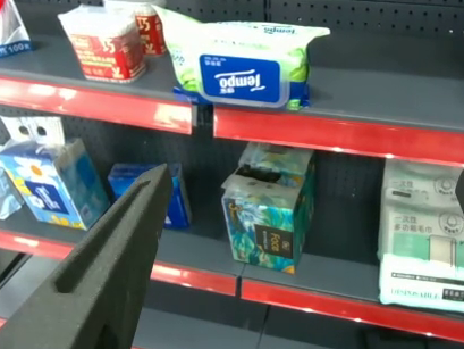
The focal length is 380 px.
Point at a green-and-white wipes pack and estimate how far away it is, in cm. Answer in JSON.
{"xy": [239, 59], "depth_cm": 42.3}
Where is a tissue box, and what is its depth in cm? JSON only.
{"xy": [51, 169], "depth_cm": 70.6}
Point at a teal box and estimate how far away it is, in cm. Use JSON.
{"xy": [268, 201], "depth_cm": 63.9}
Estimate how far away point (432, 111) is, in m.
0.47
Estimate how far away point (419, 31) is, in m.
0.64
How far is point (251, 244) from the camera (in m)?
0.72
